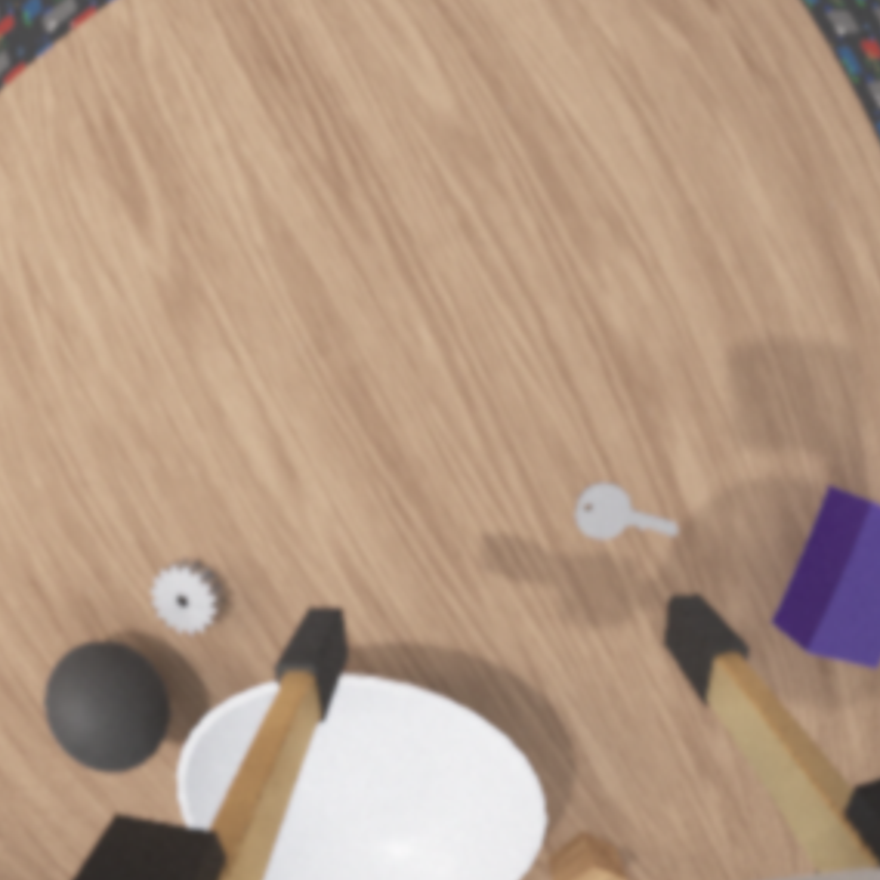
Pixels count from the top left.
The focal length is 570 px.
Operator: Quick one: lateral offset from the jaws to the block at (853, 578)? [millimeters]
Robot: Close to 179 mm to the right.
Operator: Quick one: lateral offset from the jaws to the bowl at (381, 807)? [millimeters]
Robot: Close to 60 mm to the left.
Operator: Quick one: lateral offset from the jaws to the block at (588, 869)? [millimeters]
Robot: Close to 57 mm to the right.
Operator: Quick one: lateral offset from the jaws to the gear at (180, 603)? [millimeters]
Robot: Close to 145 mm to the left.
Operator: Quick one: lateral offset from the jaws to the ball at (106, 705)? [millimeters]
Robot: Close to 169 mm to the left.
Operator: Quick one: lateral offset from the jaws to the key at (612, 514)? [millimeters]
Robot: Close to 56 mm to the right.
